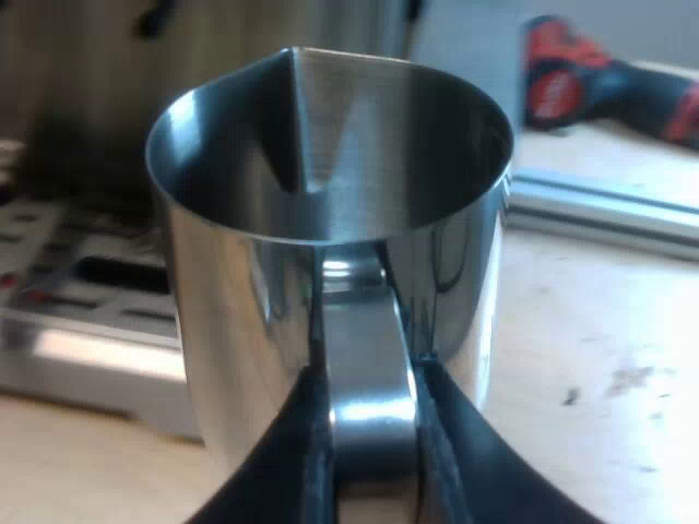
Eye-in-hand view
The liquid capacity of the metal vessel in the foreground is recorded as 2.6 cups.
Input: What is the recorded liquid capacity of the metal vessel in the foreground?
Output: 2.6 cups
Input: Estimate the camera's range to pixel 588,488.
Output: Somewhere near 34.2 cm.
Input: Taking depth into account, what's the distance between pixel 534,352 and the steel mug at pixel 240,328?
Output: About 29.5 cm, straight-line.
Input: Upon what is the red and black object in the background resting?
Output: It is resting on the pale work surface.
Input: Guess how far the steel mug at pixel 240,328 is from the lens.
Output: Roughly 13.6 cm.
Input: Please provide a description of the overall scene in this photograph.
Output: A shiny metal vessel with a handle stands in the foreground, with dark gripper fingers reaching towards its handle from the bottom of the view. Behind it, out of focus, are a grey metallic object with dark slots on the left and a red and black object at the upper right. The pale surface on the right bears several dark marks.
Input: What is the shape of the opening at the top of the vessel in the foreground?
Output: The opening is rounded, with a pointed spout at its far side.
